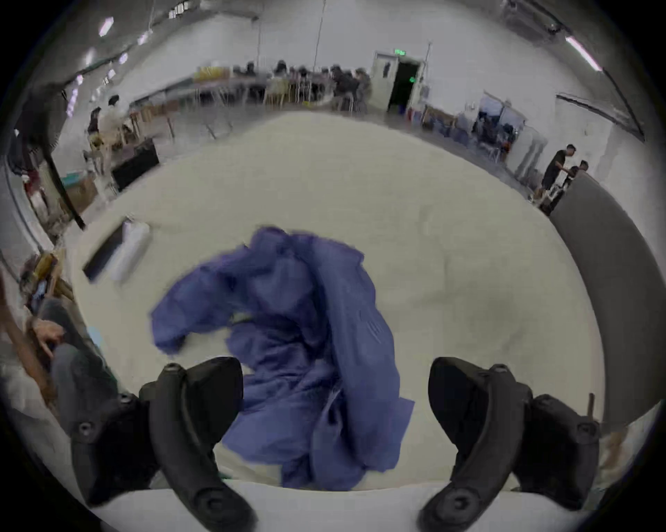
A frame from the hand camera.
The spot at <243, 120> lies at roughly 101.7 in from the camera.
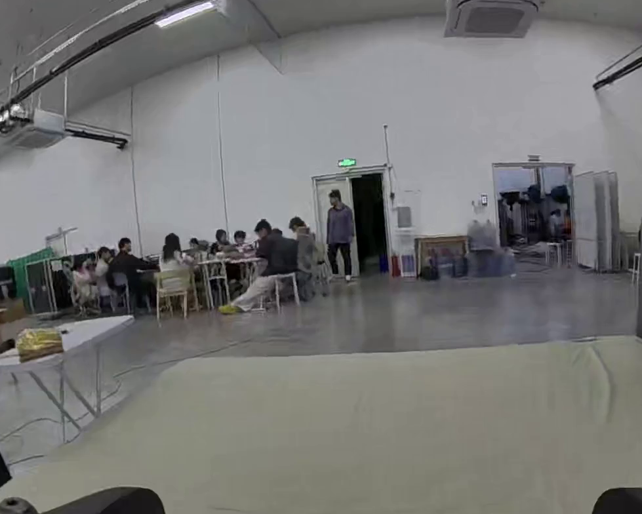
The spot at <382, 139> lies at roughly 273.7 in from the camera.
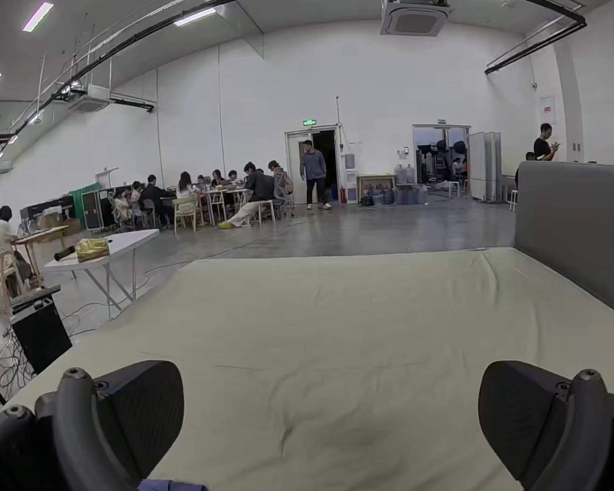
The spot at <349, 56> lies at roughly 230.1 in from the camera.
